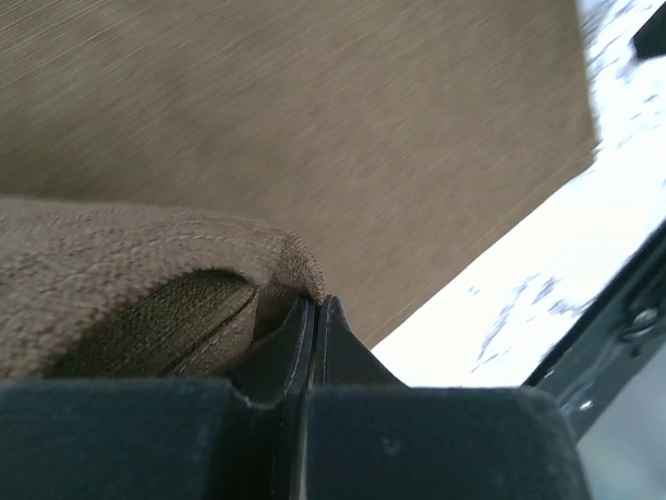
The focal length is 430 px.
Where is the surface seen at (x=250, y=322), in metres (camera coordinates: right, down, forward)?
(-0.031, 0.027, 0.160)

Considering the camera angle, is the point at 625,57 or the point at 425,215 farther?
the point at 625,57

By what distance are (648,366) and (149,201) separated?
20.11 inches

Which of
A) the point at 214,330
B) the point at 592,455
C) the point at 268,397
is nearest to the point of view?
the point at 268,397

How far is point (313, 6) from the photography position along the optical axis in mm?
184

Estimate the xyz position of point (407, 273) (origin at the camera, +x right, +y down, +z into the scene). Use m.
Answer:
(0.044, 0.014, 0.255)

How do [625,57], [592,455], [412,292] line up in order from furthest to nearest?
[592,455] → [625,57] → [412,292]

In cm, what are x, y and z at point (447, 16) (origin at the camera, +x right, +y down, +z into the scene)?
(5.8, -11.8, 21.4)

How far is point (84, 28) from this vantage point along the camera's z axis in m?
0.153

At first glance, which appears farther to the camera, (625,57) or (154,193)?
(625,57)

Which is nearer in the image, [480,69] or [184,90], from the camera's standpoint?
[184,90]

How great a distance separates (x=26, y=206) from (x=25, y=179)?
27 mm

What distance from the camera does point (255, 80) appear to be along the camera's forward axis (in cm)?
18.4

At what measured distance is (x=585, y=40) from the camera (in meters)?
0.262

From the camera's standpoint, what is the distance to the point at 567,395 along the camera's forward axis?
0.393m

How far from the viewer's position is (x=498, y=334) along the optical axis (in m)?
0.318

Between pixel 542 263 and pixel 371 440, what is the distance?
0.321 metres

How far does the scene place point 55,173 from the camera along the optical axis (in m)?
0.163

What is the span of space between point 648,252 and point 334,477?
449mm

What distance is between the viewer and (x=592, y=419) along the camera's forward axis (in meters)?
0.427

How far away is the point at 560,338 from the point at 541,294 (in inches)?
2.46

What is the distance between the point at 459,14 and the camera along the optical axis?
0.711ft

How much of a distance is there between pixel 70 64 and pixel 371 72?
126mm
